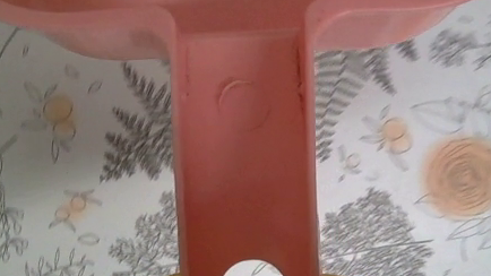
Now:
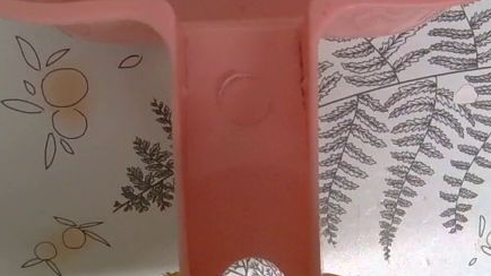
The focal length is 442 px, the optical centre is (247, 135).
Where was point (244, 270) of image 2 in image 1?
hidden
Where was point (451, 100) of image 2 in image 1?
hidden
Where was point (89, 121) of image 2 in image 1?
[76, 128]
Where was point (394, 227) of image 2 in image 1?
hidden
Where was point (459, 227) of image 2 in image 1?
[327, 158]
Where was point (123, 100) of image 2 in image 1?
[95, 111]
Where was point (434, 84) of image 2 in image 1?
hidden
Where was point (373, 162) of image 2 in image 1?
hidden
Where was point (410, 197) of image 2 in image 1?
hidden
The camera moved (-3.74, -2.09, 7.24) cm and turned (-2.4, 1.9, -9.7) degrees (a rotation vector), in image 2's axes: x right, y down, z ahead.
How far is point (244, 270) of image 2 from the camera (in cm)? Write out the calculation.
Match in image 1: hidden, so can't triangulate
Estimated depth ≈ 13.3 cm
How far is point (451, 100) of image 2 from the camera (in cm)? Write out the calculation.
Match in image 1: hidden, so can't triangulate
Estimated depth ≈ 13.2 cm
